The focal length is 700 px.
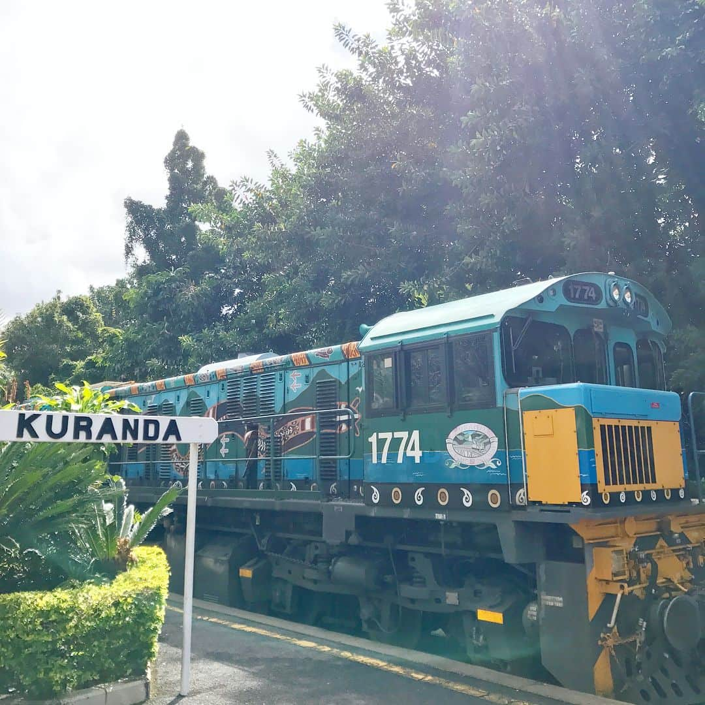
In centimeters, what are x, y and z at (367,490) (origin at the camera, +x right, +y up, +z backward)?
(18, -166, -846)

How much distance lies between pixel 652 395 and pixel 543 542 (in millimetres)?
2015

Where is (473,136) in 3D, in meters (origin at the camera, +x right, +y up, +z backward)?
(2.54, 4.52, -14.73)

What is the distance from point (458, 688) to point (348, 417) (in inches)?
159

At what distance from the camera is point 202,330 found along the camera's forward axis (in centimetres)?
2519

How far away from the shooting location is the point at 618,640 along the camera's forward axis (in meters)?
6.50

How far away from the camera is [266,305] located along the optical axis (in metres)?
20.6

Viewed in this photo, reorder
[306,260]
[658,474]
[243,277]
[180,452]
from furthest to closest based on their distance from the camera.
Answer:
[243,277], [306,260], [180,452], [658,474]

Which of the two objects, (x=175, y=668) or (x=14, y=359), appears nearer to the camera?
(x=175, y=668)

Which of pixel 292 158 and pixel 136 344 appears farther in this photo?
pixel 136 344

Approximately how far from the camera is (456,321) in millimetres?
7652

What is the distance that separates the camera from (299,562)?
1002 cm

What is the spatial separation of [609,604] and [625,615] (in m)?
0.24

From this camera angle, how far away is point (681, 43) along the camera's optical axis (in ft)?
37.3

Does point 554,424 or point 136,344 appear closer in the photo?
point 554,424

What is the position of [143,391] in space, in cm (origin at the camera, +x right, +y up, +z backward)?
(-426, -81, -1436)

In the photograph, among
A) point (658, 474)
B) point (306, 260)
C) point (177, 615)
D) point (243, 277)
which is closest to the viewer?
point (658, 474)

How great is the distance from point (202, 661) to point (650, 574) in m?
4.54

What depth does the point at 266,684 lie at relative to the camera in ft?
20.6

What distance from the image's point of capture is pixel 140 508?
1372cm

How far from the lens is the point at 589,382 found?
8.05m

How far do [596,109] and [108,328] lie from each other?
107 feet

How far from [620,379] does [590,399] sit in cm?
206
